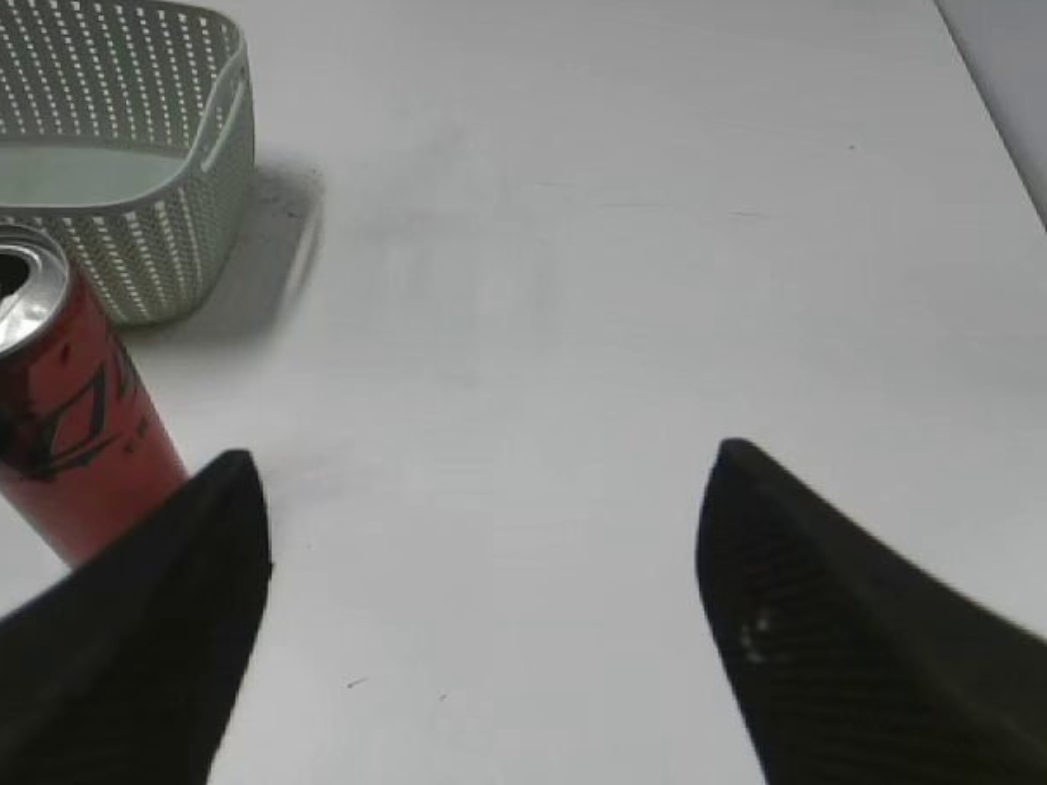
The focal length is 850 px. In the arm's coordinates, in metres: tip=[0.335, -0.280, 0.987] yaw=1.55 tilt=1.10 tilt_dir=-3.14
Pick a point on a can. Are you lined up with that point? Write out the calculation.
Can: at (45, 403)
Spot straight below the gripper: below the image
Error right in the image ≈ -0.125 m
Error up in the image ≈ 0.081 m
Image right, in the arm's axes = (cos(yaw), sin(yaw)) = (cos(1.55), sin(1.55)) = (0.021, 1.000)
Image up, in the arm's axes = (-sin(yaw), cos(yaw)) = (-1.000, 0.021)
Move = error right * image right + error up * image up = -0.125 * (0.021, 1.000) + 0.081 * (-1.000, 0.021) = (-0.084, -0.123) m
Goal = tip + move = (0.335, -0.280) + (-0.084, -0.123) = (0.251, -0.403) m
Distance to move = sqrt((-0.084)^2 + (-0.123)^2) = 0.149 m
Lined up (within 0.02 m)? 0.149 >= 0.02, so no
